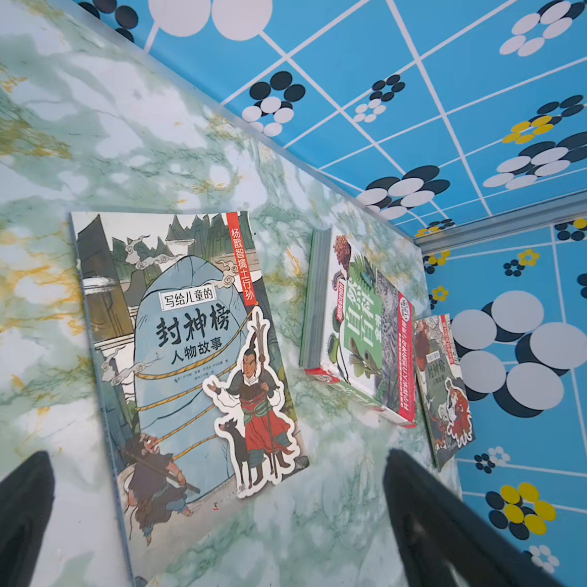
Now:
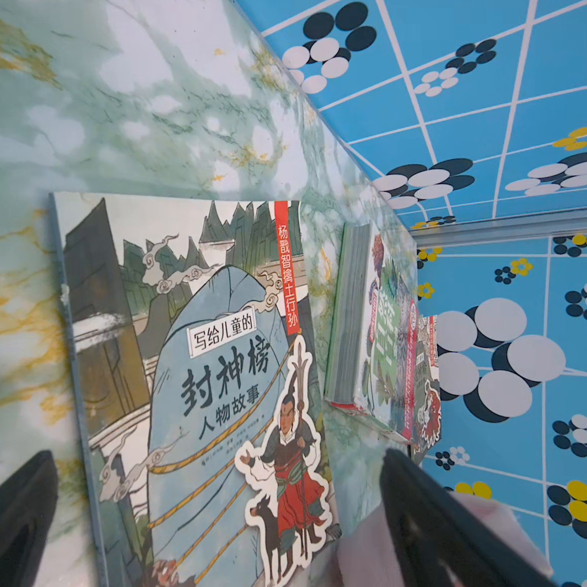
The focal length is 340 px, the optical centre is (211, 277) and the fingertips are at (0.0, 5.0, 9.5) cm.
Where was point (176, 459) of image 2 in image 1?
[154, 372]
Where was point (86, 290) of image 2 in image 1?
[90, 263]
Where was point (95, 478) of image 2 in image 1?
[98, 366]
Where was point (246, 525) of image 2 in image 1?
[215, 434]
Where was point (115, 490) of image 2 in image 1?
[112, 378]
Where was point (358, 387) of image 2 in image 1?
[324, 354]
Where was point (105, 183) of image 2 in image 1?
[100, 207]
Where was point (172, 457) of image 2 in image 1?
[151, 371]
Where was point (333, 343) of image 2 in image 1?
[306, 324]
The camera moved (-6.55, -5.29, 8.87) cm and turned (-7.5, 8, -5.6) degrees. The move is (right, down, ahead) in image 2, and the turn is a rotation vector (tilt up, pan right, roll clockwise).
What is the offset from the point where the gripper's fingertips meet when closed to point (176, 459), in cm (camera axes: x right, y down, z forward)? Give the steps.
In image 1: (154, 372)
Lens distortion: small
With the camera's turn undone = (154, 372) rotated by (7.5, -8, 5.6) degrees = (99, 320)
Shift in y = 320 - 459 = -139 px
Pixels from centre = 320 - 277 = 43 px
Depth = (focal length · move down - pixels from centre · move ahead) / shift = (340 · (-5.29) - 43 · 8.87) / (-139) = (-1798.6 - 381.41) / (-139) = -2180.01 / (-139) = 15.7 cm
Right of the camera ≈ -1.7 cm
Down from the camera ≈ 7.9 cm
From the fingertips = (right, down, depth) - fingertips = (-1.7, 7.9, 15.7) - (0.0, 5.0, 9.5) = (-1.7, 2.9, 6.2) cm
Between the fingers? no
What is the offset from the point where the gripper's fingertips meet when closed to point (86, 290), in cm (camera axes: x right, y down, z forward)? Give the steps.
In image 1: (90, 263)
Lens distortion: small
With the camera's turn undone = (90, 263) rotated by (7.5, -8, 5.6) degrees = (35, 200)
Shift in y = 200 - 290 = -90 px
Pixels from centre = 200 - 277 = -77 px
Depth = (focal length · move down - pixels from centre · move ahead) / shift = (340 · (-5.29) - (-77) · 8.87) / (-90) = (-1798.6 - (-682.99)) / (-90) = -1115.61 / (-90) = 12.4 cm
Right of the camera = (x - centre x) · depth / focal length = (86 - 211) · 12.4 / 340 = -4.6 cm
Down from the camera = (y - centre y) · depth / focal length = (290 - 277) · 12.4 / 340 = 0.5 cm
From the fingertips = (right, down, depth) - fingertips = (-4.6, 0.5, 12.4) - (0.0, 5.0, 9.5) = (-4.6, -4.5, 2.9) cm
Between the fingers? no
